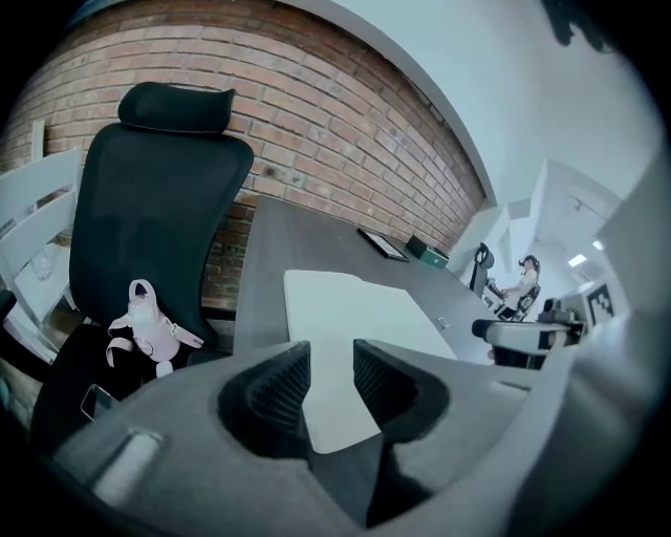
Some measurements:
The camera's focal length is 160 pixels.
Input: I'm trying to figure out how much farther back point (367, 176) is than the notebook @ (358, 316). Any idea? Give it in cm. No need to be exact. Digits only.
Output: 39
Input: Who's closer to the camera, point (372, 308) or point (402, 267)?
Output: point (372, 308)
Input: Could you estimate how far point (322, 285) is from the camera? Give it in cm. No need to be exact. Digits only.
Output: 24
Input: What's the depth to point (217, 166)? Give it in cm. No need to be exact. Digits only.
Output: 29
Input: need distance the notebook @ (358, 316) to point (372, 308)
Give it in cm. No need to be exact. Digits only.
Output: 4
